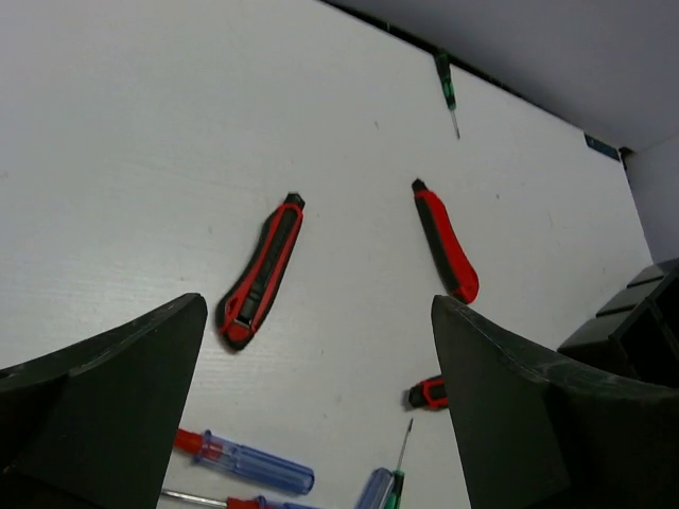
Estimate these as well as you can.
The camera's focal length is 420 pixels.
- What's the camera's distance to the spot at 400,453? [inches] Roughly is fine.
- Maybe 15 inches.
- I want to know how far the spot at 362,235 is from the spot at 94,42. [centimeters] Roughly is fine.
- My estimate is 31 centimeters.
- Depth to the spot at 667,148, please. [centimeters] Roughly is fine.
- The spot at 667,148 sits about 81 centimeters away.
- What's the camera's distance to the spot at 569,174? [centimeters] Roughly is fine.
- The camera is 70 centimeters from the spot at 569,174.
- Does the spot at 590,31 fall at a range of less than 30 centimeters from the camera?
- no
